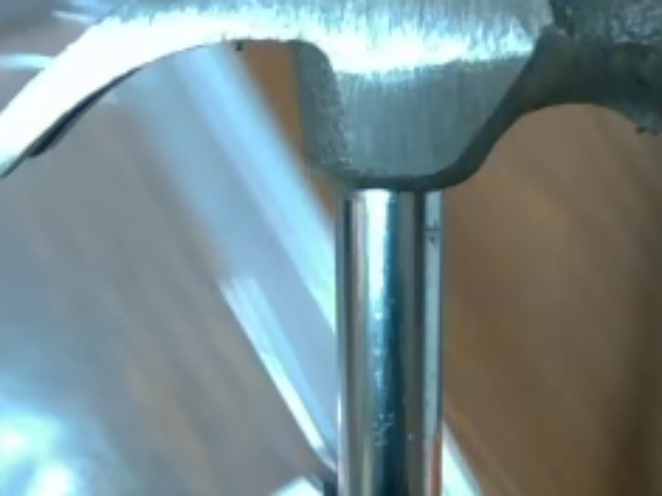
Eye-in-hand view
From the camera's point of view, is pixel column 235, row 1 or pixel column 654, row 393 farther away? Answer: pixel column 654, row 393
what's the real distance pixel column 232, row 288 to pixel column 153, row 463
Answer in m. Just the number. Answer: 0.065
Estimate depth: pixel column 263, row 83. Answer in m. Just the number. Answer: 0.344
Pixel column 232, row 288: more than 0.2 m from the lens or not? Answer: yes
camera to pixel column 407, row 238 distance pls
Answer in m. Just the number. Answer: 0.077
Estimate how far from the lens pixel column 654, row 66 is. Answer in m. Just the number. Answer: 0.072
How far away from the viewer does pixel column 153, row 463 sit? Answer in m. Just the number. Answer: 0.302
